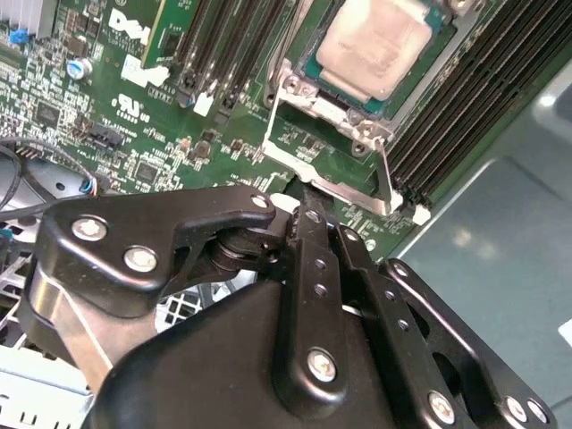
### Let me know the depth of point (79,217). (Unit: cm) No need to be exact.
Approximately 7cm.

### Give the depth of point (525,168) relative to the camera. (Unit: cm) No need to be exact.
Approximately 17cm.

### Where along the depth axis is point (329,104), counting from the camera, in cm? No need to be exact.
Approximately 18cm.

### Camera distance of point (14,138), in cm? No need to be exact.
Approximately 19cm.

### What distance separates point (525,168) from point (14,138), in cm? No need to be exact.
Approximately 27cm.

